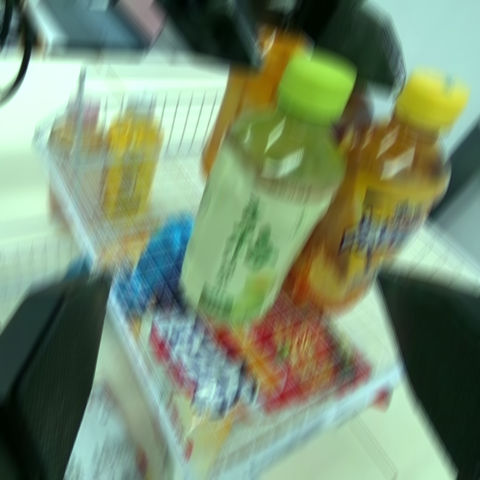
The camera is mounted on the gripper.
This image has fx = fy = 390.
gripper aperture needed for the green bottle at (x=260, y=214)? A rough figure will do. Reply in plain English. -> Around 2 inches, I'd say.
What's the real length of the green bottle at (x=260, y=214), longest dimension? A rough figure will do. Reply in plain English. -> It comes to about 6 inches.
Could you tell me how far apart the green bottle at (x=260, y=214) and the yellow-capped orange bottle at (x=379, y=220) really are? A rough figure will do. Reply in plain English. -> Somewhere around 3 inches.
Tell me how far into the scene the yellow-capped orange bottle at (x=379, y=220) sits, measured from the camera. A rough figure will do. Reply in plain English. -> 8 inches or so.
